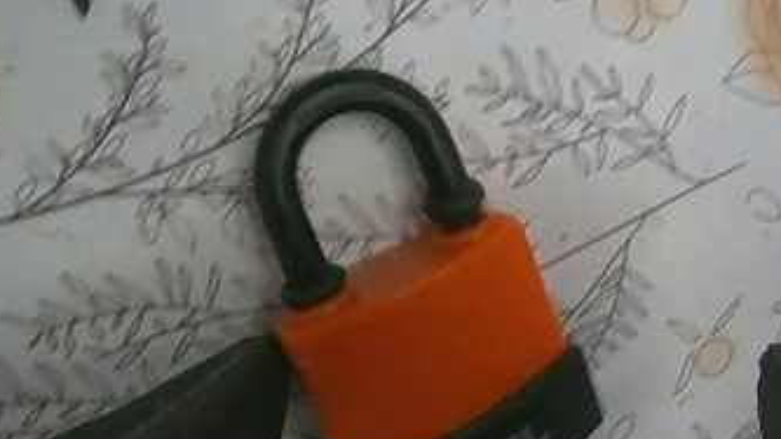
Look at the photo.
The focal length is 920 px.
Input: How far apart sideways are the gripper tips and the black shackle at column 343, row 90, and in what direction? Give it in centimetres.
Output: 2.7 centimetres to the left
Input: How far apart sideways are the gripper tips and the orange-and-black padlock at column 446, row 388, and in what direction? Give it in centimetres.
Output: 1.1 centimetres to the left
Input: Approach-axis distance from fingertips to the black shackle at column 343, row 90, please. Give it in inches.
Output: 1.1 inches
